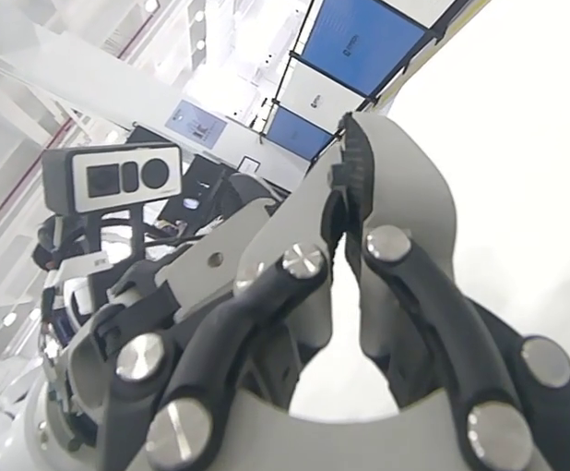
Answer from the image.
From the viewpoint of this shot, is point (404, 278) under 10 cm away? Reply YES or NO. YES.
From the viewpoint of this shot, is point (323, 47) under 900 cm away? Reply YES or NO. YES.
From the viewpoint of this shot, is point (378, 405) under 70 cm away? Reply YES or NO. YES.
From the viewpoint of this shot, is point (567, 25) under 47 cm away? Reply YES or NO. YES.
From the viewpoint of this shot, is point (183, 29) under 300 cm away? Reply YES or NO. NO.
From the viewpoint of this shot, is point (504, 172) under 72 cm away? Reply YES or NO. YES.
